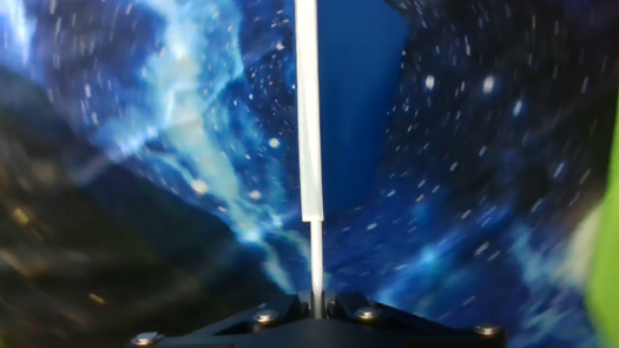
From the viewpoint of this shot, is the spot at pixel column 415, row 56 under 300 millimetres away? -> No.
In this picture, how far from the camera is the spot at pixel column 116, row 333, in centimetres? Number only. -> 51.9
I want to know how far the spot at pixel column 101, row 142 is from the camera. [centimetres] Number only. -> 44.3
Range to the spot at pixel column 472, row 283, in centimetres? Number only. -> 55.3
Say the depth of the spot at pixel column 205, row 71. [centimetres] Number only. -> 43.0
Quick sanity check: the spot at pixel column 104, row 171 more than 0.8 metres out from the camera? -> No.
